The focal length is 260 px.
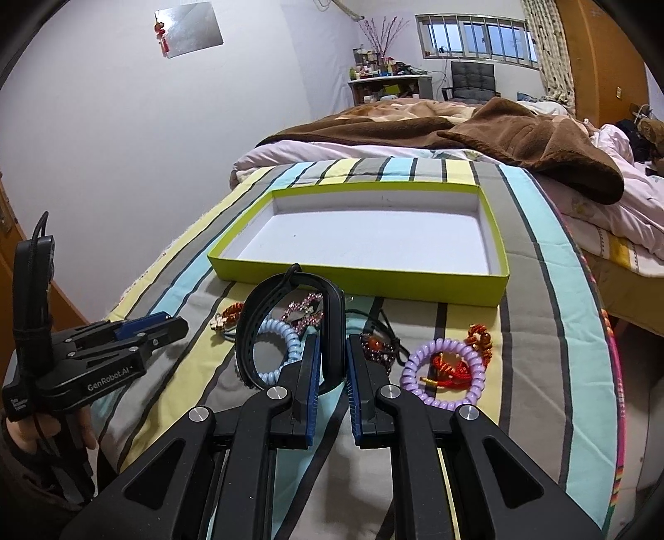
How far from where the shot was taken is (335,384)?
11.0 cm

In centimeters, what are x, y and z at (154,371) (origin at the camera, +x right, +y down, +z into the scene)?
(-16.9, 8.8, 19.2)

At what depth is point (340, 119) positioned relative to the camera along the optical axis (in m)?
0.798

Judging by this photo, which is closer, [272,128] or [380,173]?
[380,173]

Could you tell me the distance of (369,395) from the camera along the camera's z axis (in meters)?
0.076

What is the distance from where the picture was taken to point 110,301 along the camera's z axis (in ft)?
3.192

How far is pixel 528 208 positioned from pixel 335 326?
11.86 inches

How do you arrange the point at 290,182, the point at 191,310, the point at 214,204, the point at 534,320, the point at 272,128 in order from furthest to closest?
1. the point at 272,128
2. the point at 214,204
3. the point at 290,182
4. the point at 191,310
5. the point at 534,320

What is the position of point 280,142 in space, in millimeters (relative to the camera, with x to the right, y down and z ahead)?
(-162, -447, 744)

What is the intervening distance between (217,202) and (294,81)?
1130 millimetres

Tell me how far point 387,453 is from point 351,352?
0.240 feet

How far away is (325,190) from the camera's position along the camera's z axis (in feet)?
1.045

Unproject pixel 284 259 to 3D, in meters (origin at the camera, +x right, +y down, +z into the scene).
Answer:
(-0.049, -0.021, 0.268)

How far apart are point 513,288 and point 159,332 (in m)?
0.292

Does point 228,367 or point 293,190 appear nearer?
point 228,367

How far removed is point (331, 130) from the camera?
2.412 feet

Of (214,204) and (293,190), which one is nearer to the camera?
(293,190)

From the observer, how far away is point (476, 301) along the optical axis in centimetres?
17.2

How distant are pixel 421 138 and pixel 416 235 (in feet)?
2.024

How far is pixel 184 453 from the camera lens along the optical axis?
4.6 cm

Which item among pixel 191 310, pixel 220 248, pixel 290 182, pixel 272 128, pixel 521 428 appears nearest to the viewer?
pixel 521 428

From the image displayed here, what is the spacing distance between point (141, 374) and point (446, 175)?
43.6cm

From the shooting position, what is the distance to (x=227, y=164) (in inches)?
53.45
